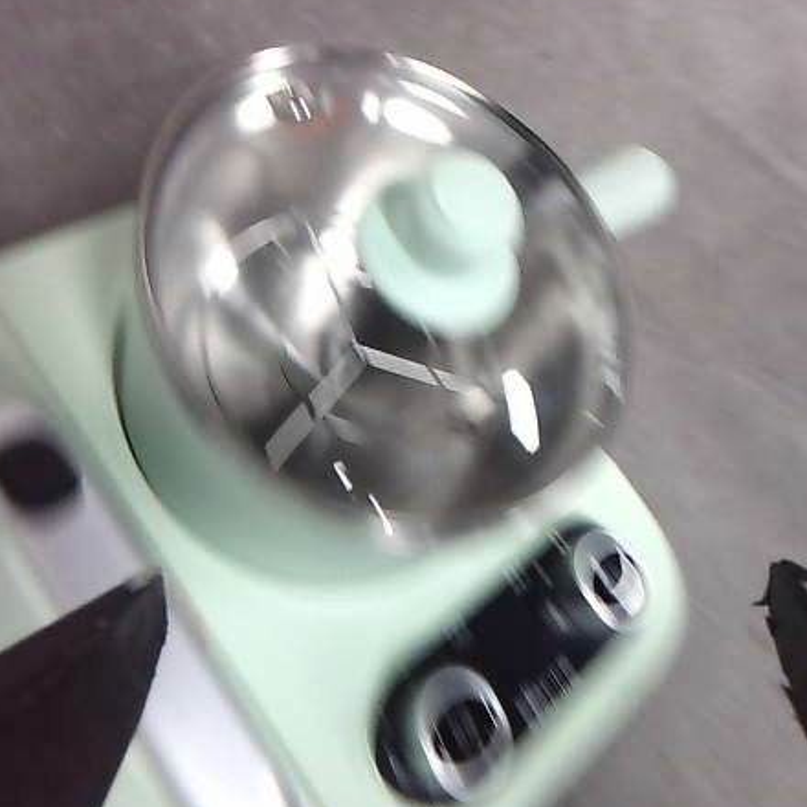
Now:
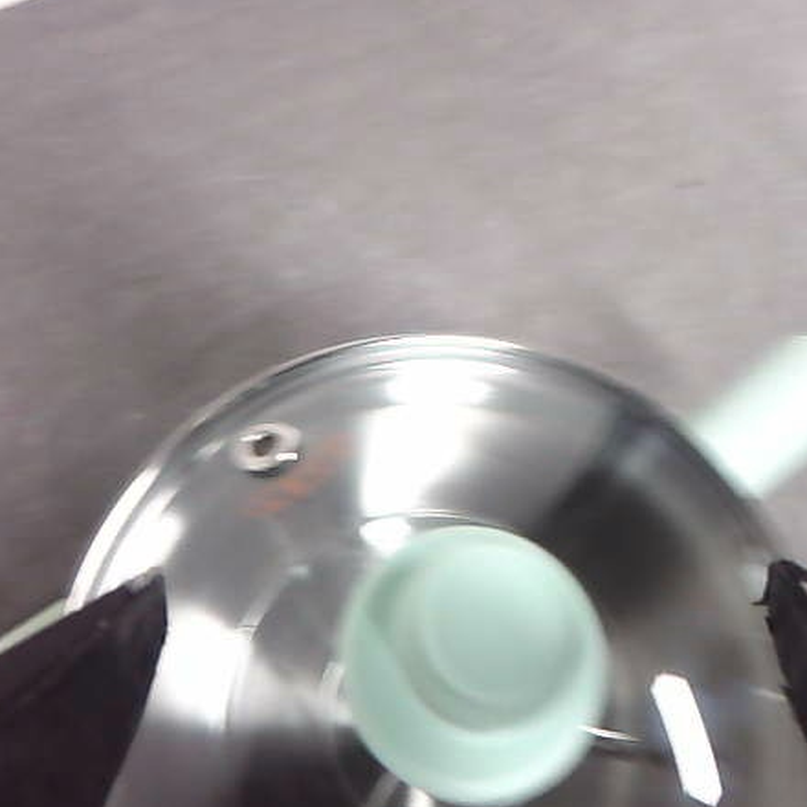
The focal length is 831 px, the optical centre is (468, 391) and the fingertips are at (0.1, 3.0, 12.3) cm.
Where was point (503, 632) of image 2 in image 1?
[482, 209]
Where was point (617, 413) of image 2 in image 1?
[528, 155]
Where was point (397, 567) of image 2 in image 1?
[397, 182]
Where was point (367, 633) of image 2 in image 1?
[375, 216]
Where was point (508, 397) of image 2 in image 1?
[456, 125]
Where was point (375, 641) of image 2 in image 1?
[381, 222]
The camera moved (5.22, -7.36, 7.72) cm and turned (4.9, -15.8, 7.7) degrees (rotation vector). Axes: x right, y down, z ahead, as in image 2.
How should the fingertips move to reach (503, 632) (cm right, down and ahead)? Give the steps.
In image 1: (482, 209)
Lens distortion: small
Corrected for the turn = (482, 209) rotated by (-4.9, 15.8, -7.7) degrees = (695, 261)
Parallax in y = 261 - 632 = -371 px
Pixels from centre = 261 - 391 = -130 px
Depth = (focal length × move down - pixels from centre × move ahead) / parallax = (831 × (-7.36) - (-130) × 7.72) / (-371) = (-6116.16 - (-1003.6)) / (-371) = -5112.56 / (-371) = 13.8 cm
Right of the camera = (x - centre x) × depth / focal length = (503 - 468) × 13.8 / 831 = 0.6 cm
Down from the camera = (y - centre y) × depth / focal length = (632 - 391) × 13.8 / 831 = 4.0 cm
From the fingertips = (right, down, depth) - fingertips = (0.6, 4.0, 13.8) - (0.1, 3.0, 12.3) = (0.5, 1.0, 1.5) cm
Between the fingers? maybe
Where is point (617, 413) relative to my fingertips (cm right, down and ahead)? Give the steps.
In image 1: (528, 155)
Lens distortion: small
Corrected for the turn = (528, 155) rotated by (-4.9, 15.8, -7.7) degrees = (735, 198)
Parallax in y = 198 - 413 = -215 px
Pixels from centre = 198 - 391 = -193 px
Depth = (focal length × move down - pixels from centre × move ahead) / parallax = (831 × (-7.36) - (-193) × 7.72) / (-215) = (-6116.16 - (-1489.96)) / (-215) = -4626.2 / (-215) = 21.5 cm
Right of the camera = (x - centre x) × depth / focal length = (617 - 468) × 21.5 / 831 = 3.9 cm
Down from the camera = (y - centre y) × depth / focal length = (413 - 391) × 21.5 / 831 = 0.6 cm
From the fingertips = (right, down, depth) - fingertips = (3.9, 0.6, 21.5) - (0.1, 3.0, 12.3) = (3.8, -2.4, 9.2) cm
Between the fingers? no
